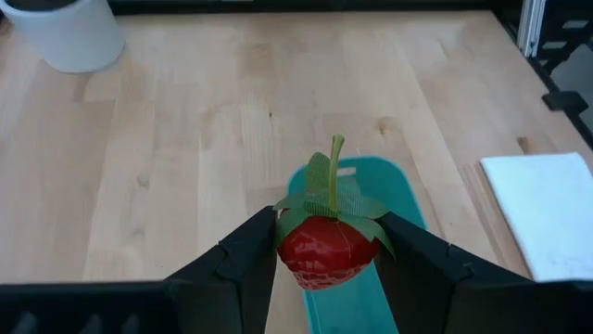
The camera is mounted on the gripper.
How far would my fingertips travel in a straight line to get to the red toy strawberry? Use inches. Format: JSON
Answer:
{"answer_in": 1.1}
